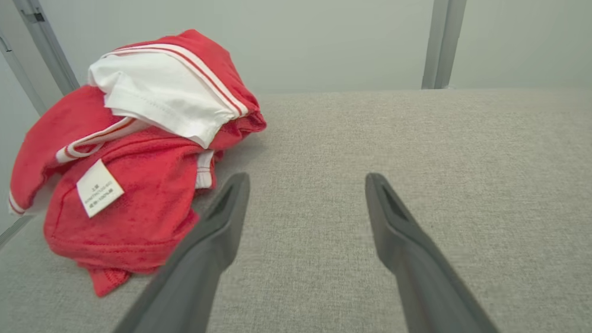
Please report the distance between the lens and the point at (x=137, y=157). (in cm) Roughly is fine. approx. 21 centimetres
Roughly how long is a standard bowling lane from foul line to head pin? It's about 18.3 m, or 60 feet.
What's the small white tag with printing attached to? The red fabric
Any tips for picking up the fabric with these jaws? Pinch a raised fold gently
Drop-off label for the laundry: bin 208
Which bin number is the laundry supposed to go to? It goes to bin 208.
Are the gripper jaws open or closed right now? Open
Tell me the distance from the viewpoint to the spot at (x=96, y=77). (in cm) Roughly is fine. approx. 21 centimetres
